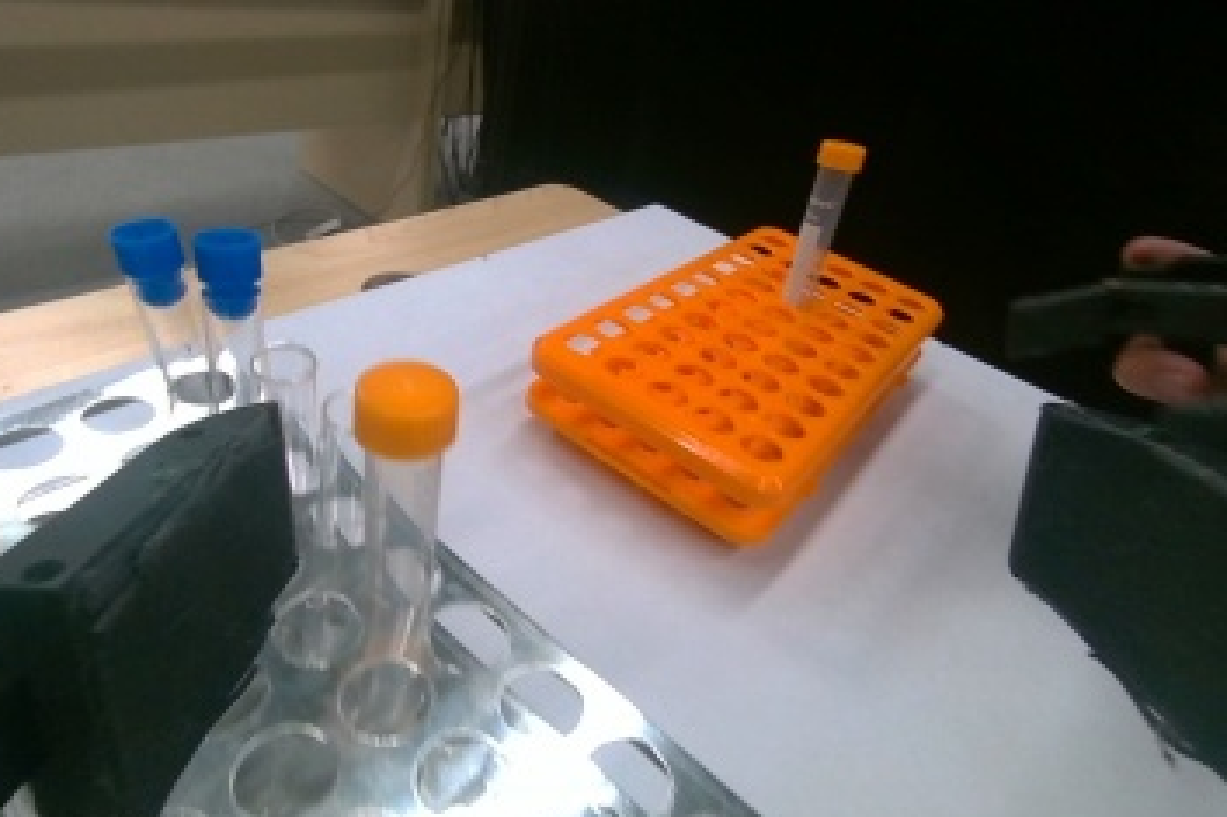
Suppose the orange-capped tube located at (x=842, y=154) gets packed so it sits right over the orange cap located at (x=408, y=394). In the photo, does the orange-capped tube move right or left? left
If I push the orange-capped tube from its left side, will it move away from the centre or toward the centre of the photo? away from the centre
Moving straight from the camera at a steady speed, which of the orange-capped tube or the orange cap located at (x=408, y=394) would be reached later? the orange-capped tube
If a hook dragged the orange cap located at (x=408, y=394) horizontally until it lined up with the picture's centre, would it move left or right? right
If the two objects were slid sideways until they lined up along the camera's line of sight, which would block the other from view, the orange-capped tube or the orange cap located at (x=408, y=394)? the orange cap
